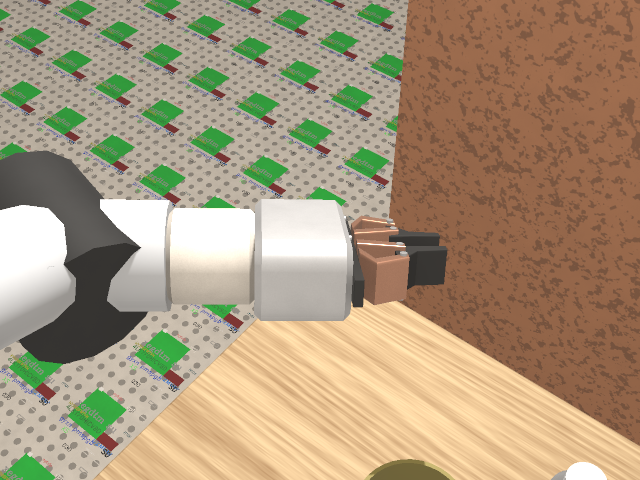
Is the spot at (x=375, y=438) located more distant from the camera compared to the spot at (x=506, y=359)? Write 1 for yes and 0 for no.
0
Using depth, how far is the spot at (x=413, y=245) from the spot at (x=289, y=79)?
around 208.9 cm
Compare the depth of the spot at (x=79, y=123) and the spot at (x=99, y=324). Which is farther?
the spot at (x=79, y=123)
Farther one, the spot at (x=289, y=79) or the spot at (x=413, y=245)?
the spot at (x=289, y=79)
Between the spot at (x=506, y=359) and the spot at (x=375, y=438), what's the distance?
around 34.7 cm
